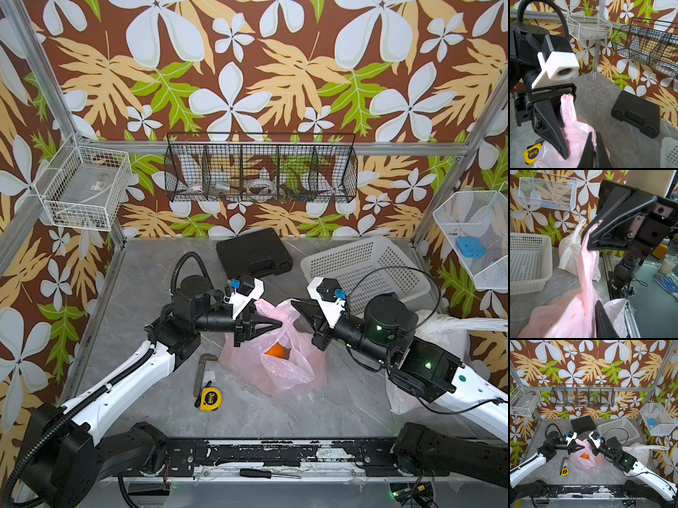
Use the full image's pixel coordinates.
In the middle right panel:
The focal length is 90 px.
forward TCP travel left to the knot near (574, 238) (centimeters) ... 43.5
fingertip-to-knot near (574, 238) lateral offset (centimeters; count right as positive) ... -6.7
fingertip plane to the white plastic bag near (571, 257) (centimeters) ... 35.1
